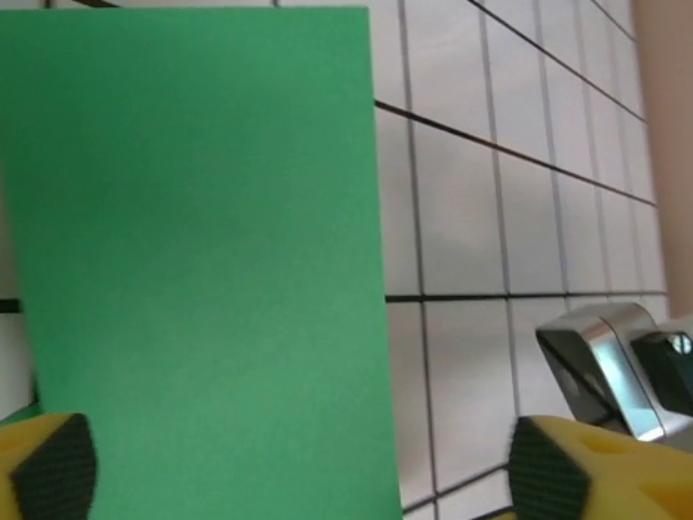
(1) Approach-axis distance from fingertips to the green sheet at column 187, row 165, please.
A. 0.064 metres B. 0.098 metres
Solution: A
(2) Before approaching the green sheet at column 187, row 165, how far must I move horizontally and vertically to be lined up?
A. left: 0.027 metres and down: 0.023 metres B. left: 0.027 metres and up: 0.023 metres C. right: 0.027 metres and up: 0.023 metres D. right: 0.027 metres and down: 0.023 metres
Solution: B
